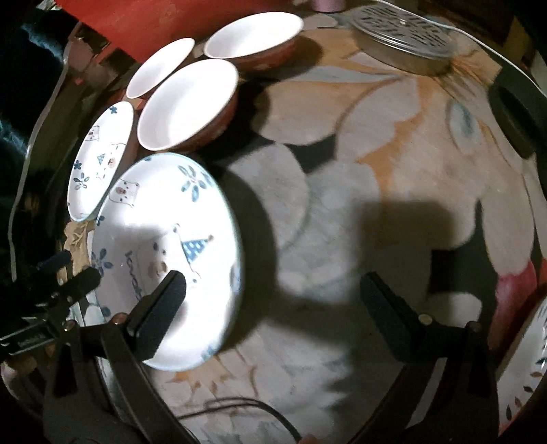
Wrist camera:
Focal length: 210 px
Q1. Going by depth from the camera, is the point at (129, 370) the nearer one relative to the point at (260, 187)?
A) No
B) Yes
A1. B

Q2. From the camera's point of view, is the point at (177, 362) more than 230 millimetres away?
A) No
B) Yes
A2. A

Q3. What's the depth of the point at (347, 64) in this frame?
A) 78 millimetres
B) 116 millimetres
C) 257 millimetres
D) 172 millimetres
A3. D

